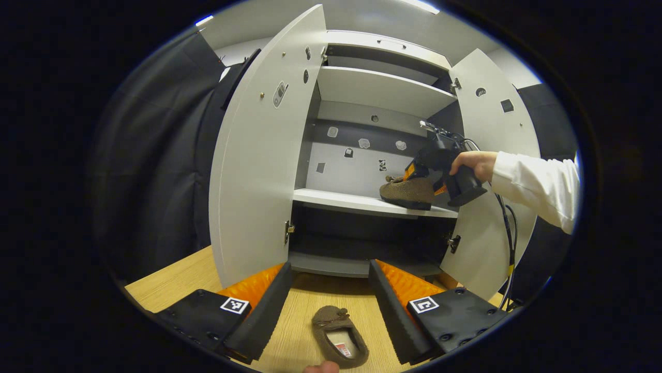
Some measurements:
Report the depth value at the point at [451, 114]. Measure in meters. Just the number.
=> 0.485
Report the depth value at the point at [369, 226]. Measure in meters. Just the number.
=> 0.713
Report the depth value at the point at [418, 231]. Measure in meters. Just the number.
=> 0.663
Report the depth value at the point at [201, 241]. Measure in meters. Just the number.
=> 0.862
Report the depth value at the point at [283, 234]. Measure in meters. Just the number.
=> 0.378
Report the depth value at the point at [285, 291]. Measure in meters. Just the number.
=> 0.122
